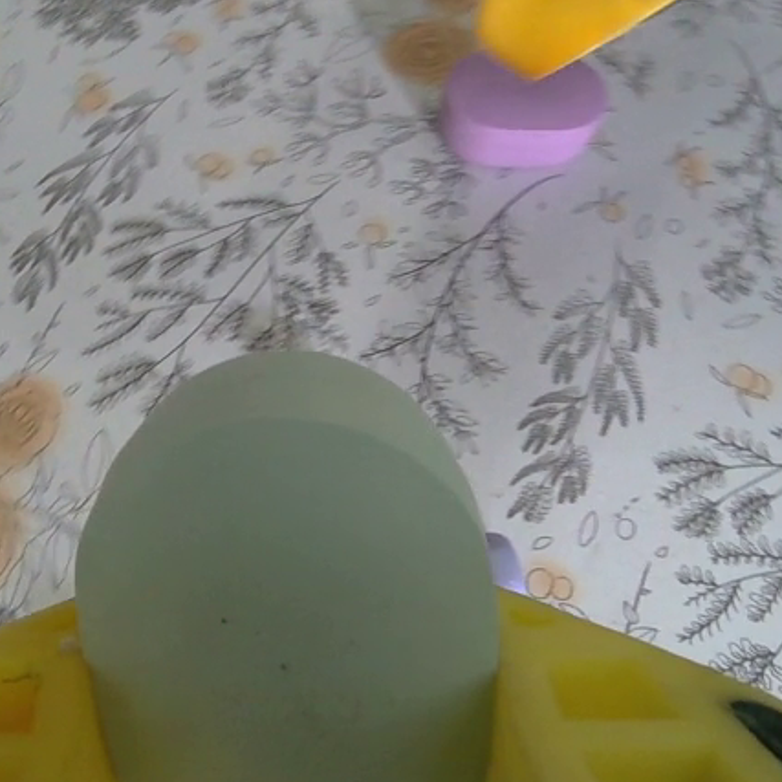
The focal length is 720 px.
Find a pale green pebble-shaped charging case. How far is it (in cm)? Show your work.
Location: (286, 596)
Endpoints: (77, 578), (491, 578)
Size in the image = 491 - 77 = 414 px
Physical size: about 3.7 cm
Depth = focal length * physical size / size in the image = 720 * 3.7 / 414 = 6.4 cm
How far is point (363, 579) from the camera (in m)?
0.062
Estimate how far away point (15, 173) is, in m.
0.276
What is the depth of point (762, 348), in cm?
23.8
